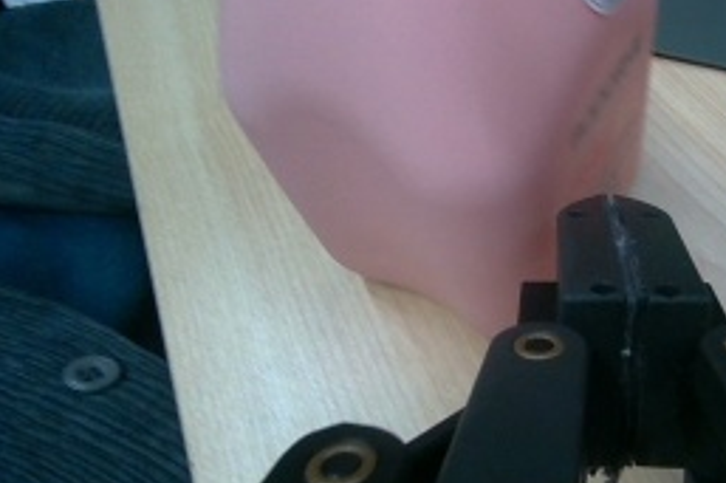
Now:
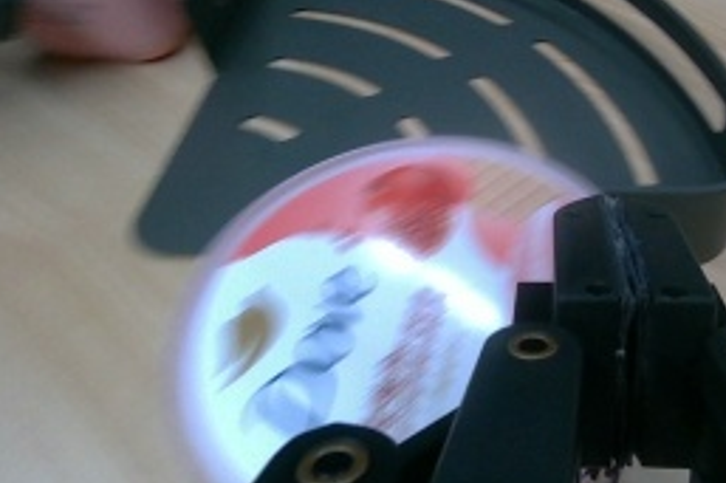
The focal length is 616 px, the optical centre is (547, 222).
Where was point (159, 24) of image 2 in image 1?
out of view
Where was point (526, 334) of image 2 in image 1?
on the gripper
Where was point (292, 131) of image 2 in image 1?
out of view
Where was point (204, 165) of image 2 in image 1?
out of view
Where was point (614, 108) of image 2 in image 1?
out of view
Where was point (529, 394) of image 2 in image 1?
on the gripper
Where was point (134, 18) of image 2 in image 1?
out of view
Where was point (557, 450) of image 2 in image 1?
on the gripper
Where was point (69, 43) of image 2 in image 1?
out of view
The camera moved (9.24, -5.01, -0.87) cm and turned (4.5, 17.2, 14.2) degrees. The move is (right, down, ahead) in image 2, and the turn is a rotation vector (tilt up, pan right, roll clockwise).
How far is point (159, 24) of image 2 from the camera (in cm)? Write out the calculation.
Match in image 1: out of view, so can't triangulate
Depth by eye ≈ 27.1 cm
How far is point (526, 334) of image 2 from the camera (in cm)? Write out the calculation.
Match in image 1: it moves with the camera, so can't triangulate
Depth by eye ≈ 7.6 cm
